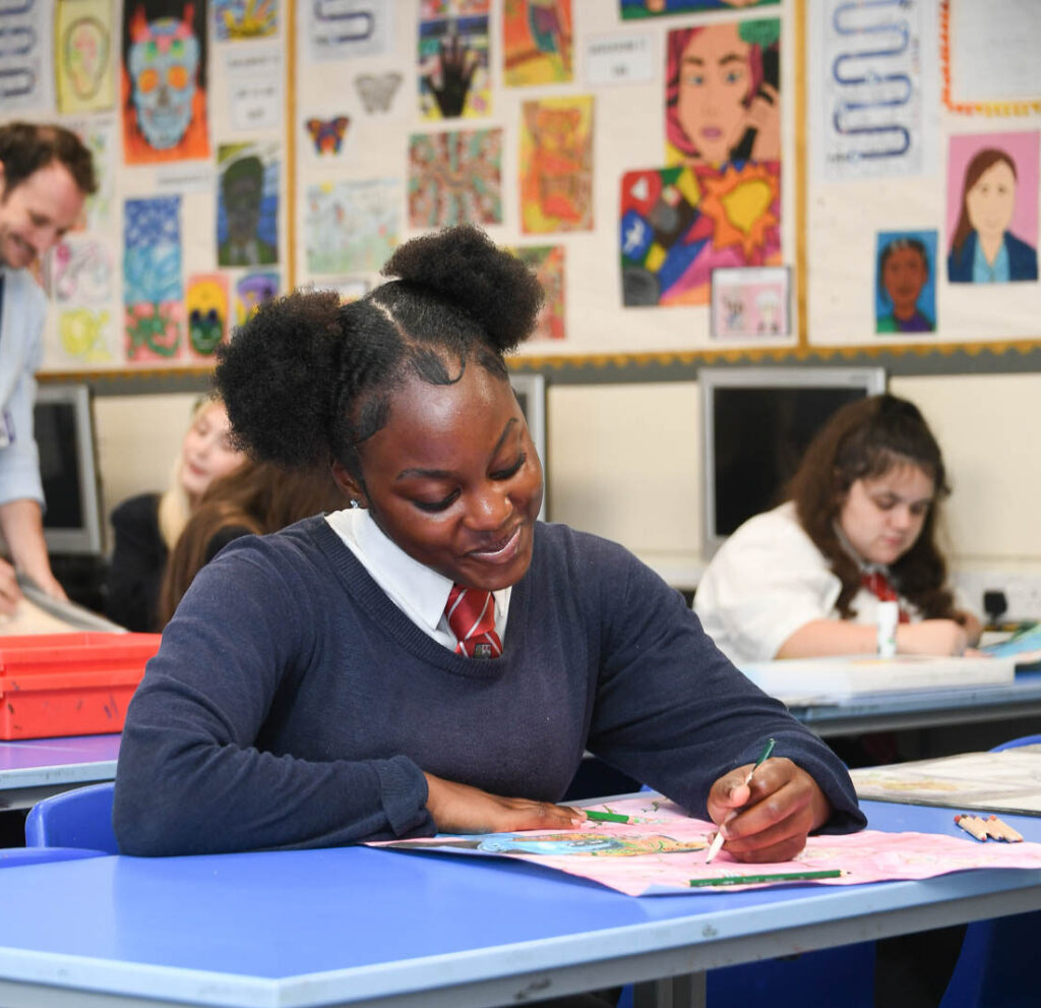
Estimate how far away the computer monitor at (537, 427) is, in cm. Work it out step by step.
Opposite edges: (516, 374), (546, 519)
Actual span ≈ 36.1 cm
Span in pixels = √((546 − 516)² + (519 − 374)²) = 148 px
Focal length ≈ 1690 px
Depth = focal length × actual span ÷ span in pixels = 1690 × 36.1 ÷ 148 = 412.2 cm
